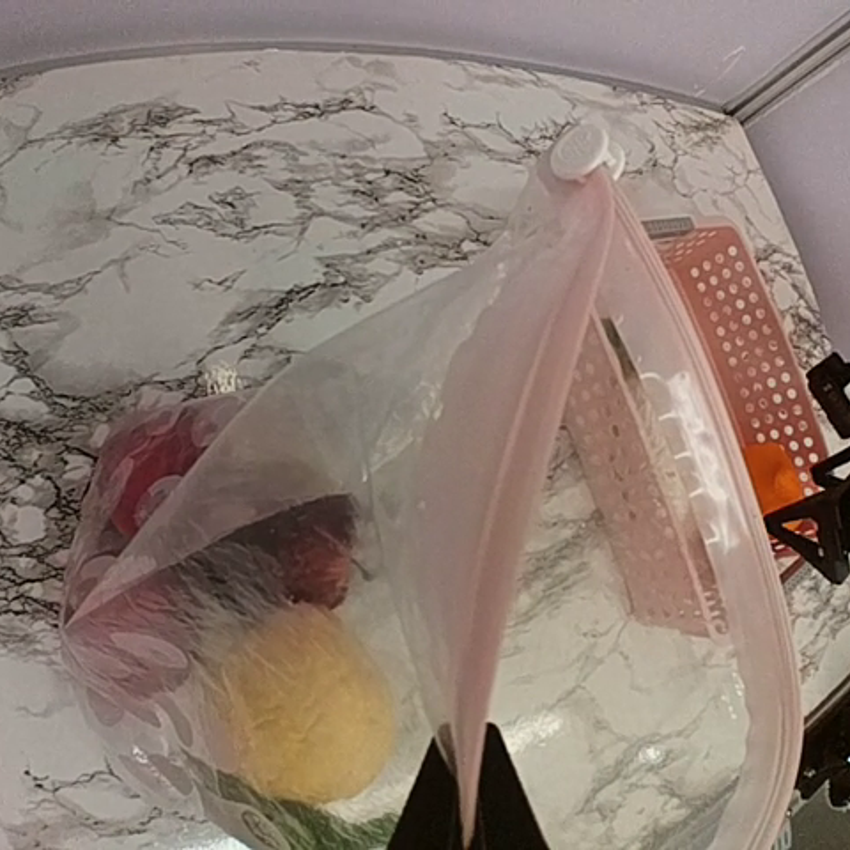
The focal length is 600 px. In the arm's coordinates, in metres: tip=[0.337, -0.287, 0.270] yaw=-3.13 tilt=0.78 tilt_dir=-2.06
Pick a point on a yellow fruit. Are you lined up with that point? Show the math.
Yellow fruit: pixel (300, 695)
Going straight down, the gripper lands at: (327, 661)
Error right in the image: about -0.010 m
Error up in the image: about -0.011 m
Image right, in the arm's axes = (cos(yaw), sin(yaw)) = (cos(-3.13), sin(-3.13)) = (-1.000, -0.012)
Image up, in the arm's axes = (-sin(yaw), cos(yaw)) = (0.012, -1.000)
Move = error right * image right + error up * image up = -0.010 * (-1.000, -0.012) + (-0.011) * (0.012, -1.000) = (0.010, 0.011) m
Goal = tip + move = (0.337, -0.287) + (0.010, 0.011) = (0.347, -0.276) m
Length of the move = sqrt(0.010^2 + 0.011^2) = 0.015 m
Lined up (within 0.02 m)? 0.015 < 0.02, so yes
